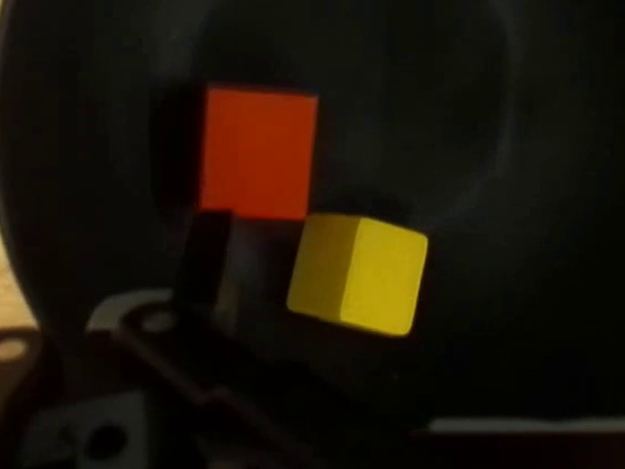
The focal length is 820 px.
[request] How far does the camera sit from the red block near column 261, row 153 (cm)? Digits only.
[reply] 20.3
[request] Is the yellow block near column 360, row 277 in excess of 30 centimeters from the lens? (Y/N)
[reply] N
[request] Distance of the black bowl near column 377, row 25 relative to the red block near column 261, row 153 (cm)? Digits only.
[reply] 4.9
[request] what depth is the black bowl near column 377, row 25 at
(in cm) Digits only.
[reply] 21.6
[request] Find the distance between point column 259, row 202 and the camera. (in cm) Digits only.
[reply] 20.7
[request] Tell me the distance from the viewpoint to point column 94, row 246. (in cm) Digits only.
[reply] 18.9
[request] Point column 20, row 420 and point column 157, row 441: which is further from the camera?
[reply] point column 157, row 441
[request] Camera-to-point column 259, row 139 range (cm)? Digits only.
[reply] 20.2
